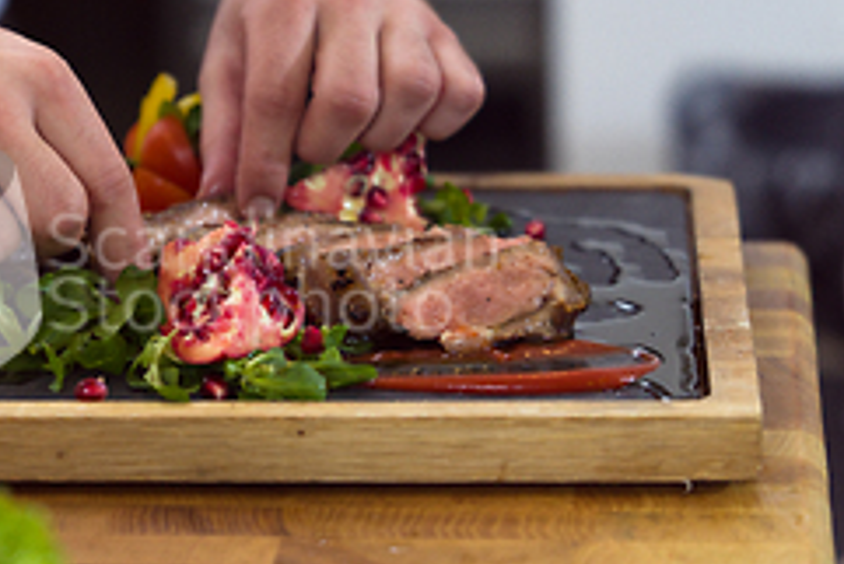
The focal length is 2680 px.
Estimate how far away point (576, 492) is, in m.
0.993
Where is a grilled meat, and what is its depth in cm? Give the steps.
Location: (411, 278)
Endpoints: (148, 225), (583, 310)
Size in pixels = √((583 - 148)² + (310 - 225)²) = 443 px
True size ≈ 18.4 cm
Distance = focal length × true size / size in pixels = 2680 × 18.4 / 443 = 111.3 cm
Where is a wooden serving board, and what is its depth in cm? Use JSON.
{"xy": [383, 422], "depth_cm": 99.9}
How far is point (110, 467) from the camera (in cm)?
101.9
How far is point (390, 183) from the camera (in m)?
1.224
